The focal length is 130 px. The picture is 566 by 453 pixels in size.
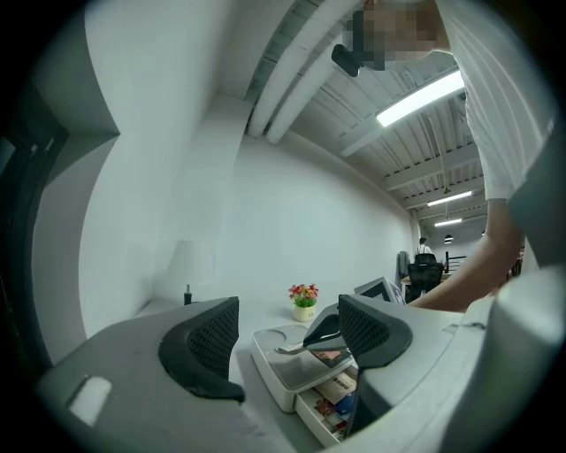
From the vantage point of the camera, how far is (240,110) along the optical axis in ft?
3.429

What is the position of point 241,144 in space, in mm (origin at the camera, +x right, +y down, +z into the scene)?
(-452, -874, 1238)

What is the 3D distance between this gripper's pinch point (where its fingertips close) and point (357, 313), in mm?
57

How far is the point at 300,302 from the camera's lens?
0.647 m

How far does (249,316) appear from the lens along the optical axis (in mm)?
620

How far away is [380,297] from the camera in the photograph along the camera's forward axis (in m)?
0.161

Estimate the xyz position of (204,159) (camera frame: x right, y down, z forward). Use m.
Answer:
(-0.600, -0.509, 0.850)

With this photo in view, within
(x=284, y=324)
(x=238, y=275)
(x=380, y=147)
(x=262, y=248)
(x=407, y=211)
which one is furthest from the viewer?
(x=407, y=211)

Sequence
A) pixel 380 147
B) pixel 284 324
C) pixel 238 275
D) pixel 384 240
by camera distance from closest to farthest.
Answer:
1. pixel 284 324
2. pixel 238 275
3. pixel 380 147
4. pixel 384 240

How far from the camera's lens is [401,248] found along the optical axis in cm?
262.5

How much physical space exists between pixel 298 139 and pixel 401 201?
10.792 feet

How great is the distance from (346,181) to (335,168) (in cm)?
26.5

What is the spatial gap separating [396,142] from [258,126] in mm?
2199

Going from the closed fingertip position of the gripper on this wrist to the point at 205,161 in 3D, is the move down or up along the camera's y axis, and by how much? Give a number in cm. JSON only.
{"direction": "up", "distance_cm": 54.8}

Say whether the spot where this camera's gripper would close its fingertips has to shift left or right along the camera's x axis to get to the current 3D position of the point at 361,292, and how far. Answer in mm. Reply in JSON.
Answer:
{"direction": "right", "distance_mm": 123}

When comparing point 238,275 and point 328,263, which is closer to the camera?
point 238,275

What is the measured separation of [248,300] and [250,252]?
1.372 feet

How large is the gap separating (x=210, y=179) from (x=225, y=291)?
2.887 ft

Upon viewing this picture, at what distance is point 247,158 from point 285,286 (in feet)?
4.334

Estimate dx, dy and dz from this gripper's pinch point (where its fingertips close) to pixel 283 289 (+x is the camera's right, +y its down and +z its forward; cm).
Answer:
(-2.1, 54.2, 109.2)

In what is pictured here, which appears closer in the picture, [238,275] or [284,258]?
[238,275]

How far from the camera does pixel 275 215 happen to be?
1289 mm

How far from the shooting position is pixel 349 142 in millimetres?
1673

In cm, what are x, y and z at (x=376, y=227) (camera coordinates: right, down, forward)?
(162.9, 0.7, 210.7)

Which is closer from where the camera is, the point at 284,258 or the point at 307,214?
the point at 284,258

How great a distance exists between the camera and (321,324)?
9.12 inches

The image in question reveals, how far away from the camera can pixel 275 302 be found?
88.4 centimetres
